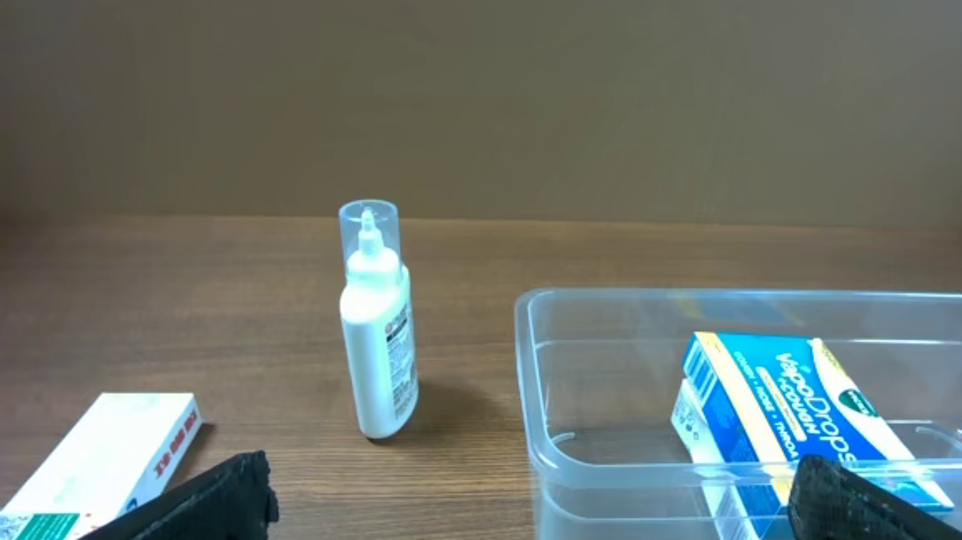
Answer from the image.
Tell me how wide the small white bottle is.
37 mm
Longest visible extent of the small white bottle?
141 mm
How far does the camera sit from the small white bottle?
286 mm
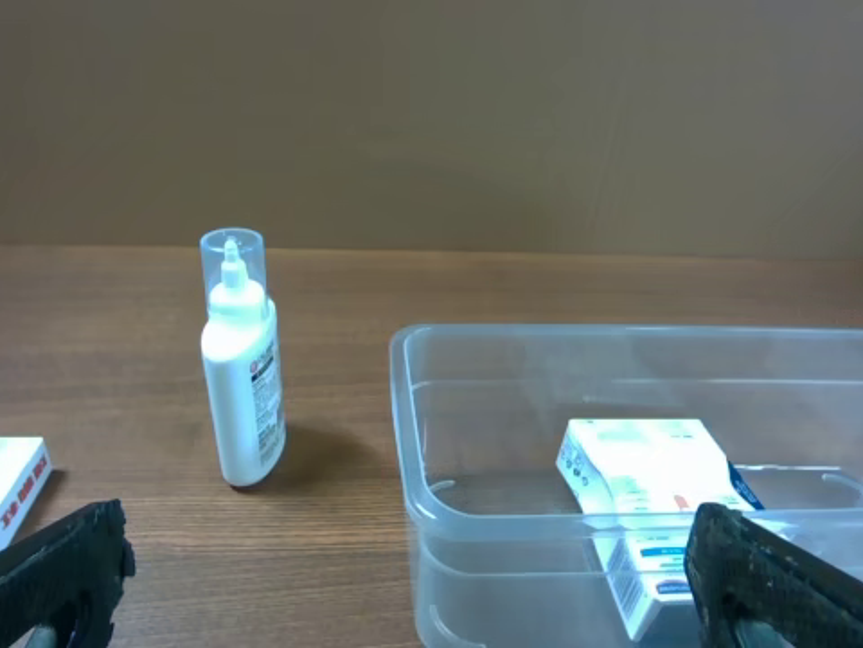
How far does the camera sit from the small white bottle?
286 mm
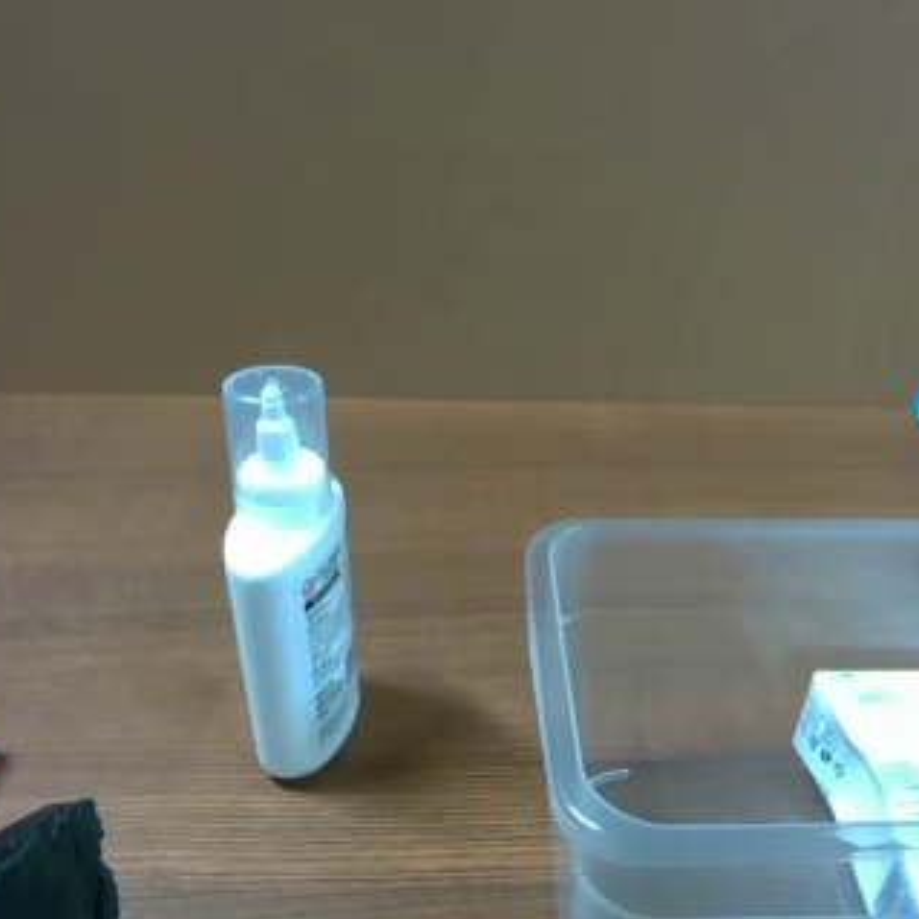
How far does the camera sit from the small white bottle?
286 mm
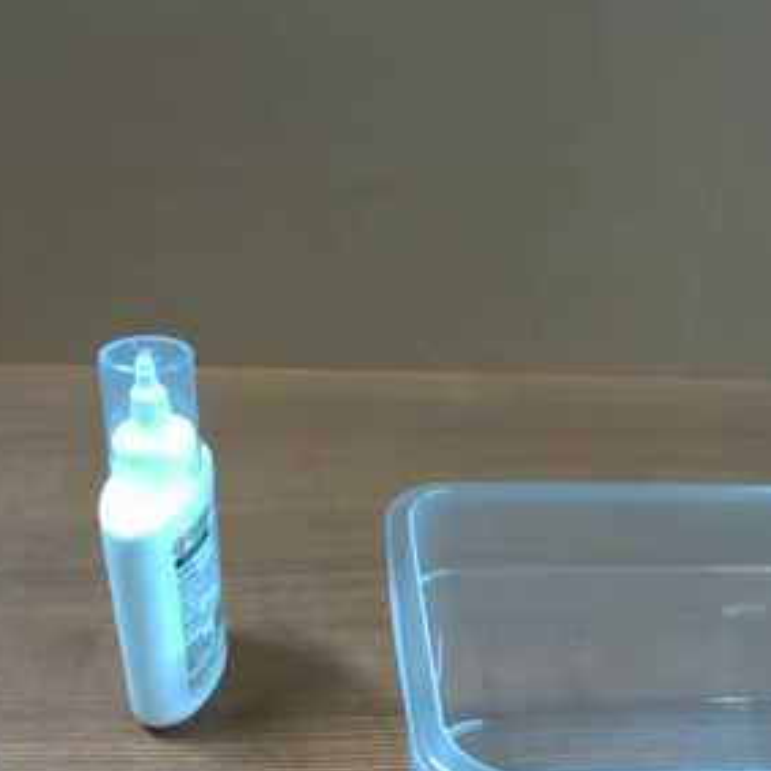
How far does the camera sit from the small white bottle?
286 mm
